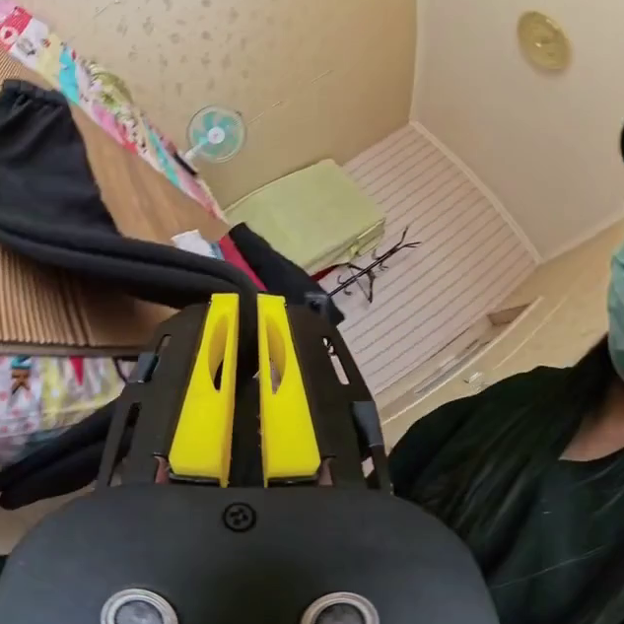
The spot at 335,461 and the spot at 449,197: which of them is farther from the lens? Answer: The spot at 449,197
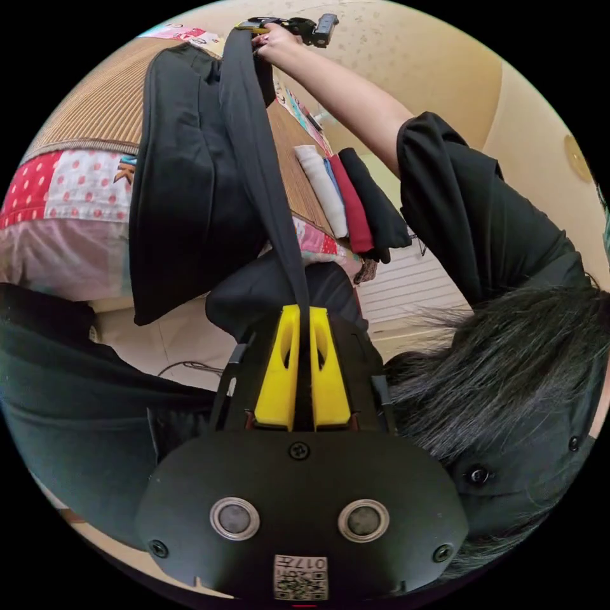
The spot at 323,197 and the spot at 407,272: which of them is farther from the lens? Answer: The spot at 407,272
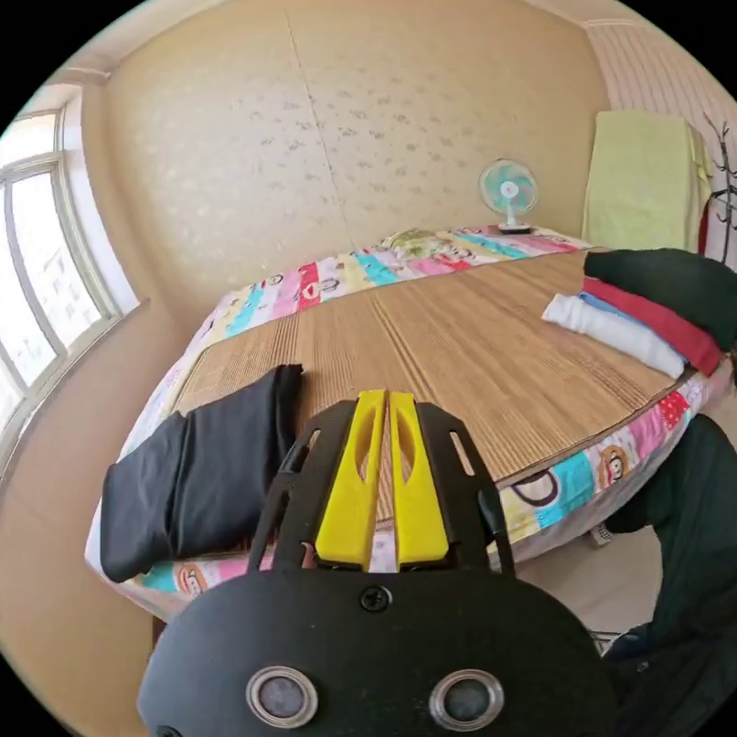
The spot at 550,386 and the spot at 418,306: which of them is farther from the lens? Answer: The spot at 418,306
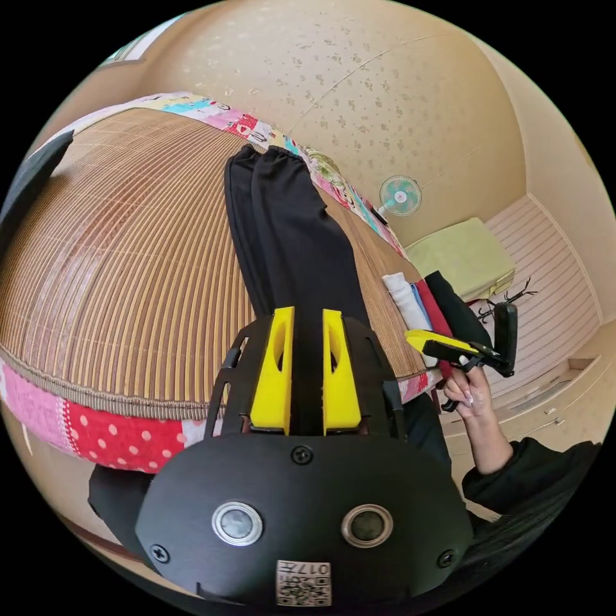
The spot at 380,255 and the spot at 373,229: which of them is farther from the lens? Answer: The spot at 373,229
